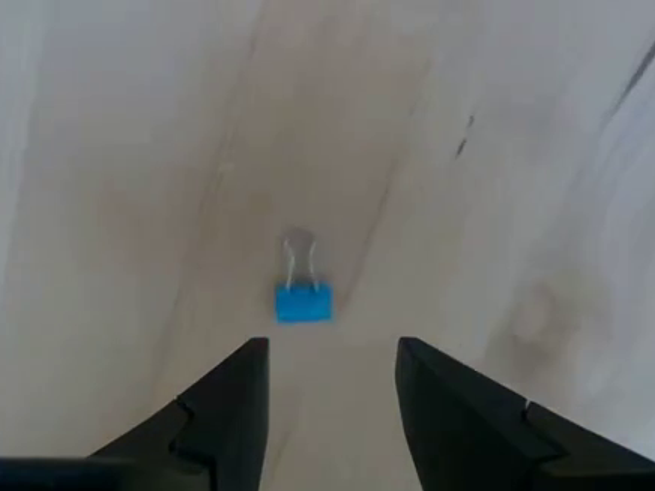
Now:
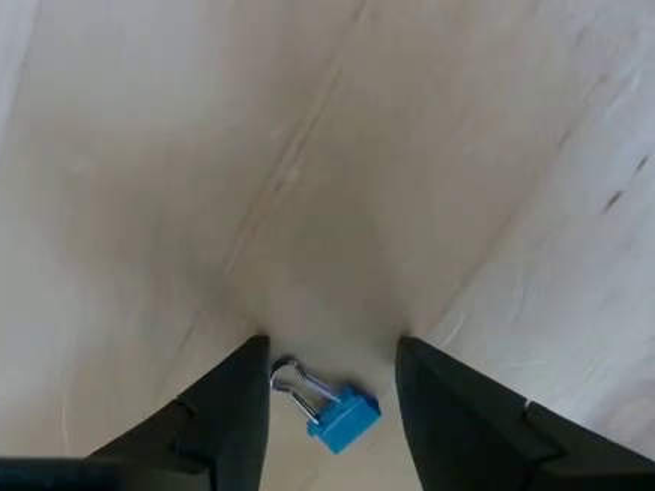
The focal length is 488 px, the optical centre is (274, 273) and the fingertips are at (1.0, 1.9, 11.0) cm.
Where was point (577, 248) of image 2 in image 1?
[446, 187]
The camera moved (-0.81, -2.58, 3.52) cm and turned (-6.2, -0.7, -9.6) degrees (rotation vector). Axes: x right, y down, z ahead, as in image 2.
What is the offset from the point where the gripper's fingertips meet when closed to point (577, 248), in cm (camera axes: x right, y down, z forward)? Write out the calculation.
In image 1: (446, 187)
Lens distortion: small
Corrected for the turn = (446, 187) rotated by (6.2, 0.7, 9.6) degrees = (473, 163)
Disparity in x = 473 − 577 = -104 px
Pixels from centre = 473 − 274 = 199 px
Depth = (focal length × move right − pixels from centre × move ahead) / disparity = (488 × (-0.81) − 199 × 3.52) / (-104) = (-395.28 − 700.48) / (-104) = -1095.76 / (-104) = 10.5 cm
Right of the camera = (x − centre x) × depth / focal length = (577 − 274) × 10.5 / 488 = 6.5 cm
Down from the camera = (y − centre y) × depth / focal length = (248 − 273) × 10.5 / 488 = -0.5 cm
Offset = (right, down, depth) − fingertips = (6.5, -0.5, 10.5) − (1.0, 1.9, 11.0) = (5.5, -2.4, -0.5) cm
Is that point where the fingertips would close? no
